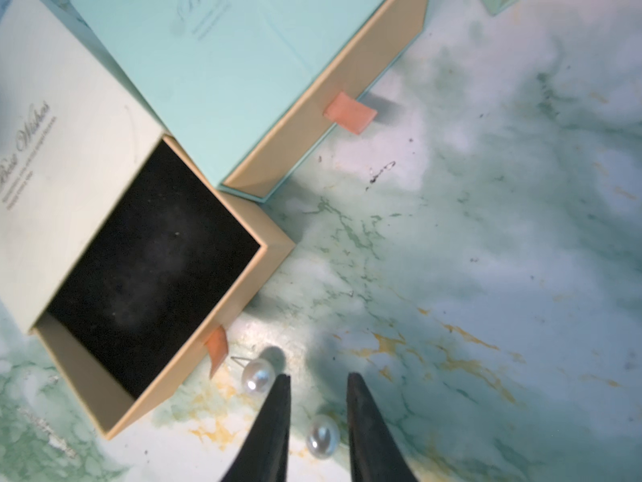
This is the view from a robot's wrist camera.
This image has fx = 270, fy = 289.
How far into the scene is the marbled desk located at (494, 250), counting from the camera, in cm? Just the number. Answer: 10.0
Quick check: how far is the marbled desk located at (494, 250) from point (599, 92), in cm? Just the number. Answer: 6.1
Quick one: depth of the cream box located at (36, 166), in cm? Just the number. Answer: 9.9
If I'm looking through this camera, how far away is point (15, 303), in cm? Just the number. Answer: 9.9
